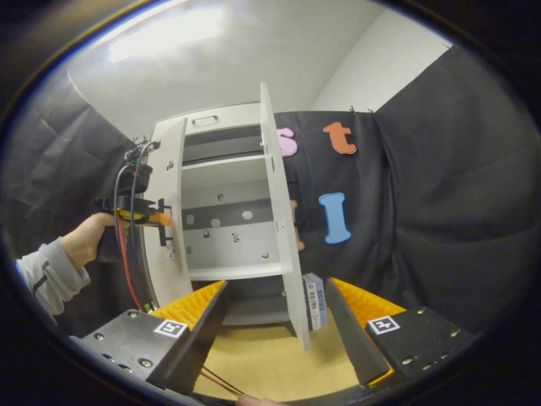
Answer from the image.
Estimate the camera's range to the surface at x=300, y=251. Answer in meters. 0.910
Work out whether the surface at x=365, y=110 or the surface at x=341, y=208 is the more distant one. surface at x=365, y=110
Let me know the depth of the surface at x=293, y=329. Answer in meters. 0.532
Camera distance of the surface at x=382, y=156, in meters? 0.971
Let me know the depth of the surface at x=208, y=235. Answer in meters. 0.838
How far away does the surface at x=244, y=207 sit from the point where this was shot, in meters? 0.871
